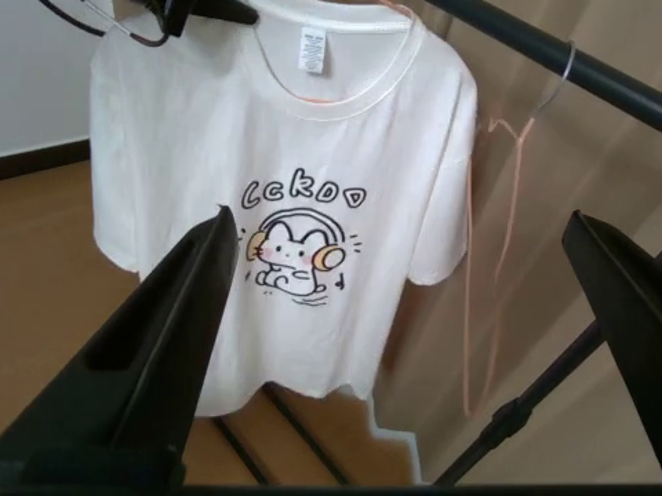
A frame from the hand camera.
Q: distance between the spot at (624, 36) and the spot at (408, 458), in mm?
1185
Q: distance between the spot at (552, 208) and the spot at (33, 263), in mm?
1566
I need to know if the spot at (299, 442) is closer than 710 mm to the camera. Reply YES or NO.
NO
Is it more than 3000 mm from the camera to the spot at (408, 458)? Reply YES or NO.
NO
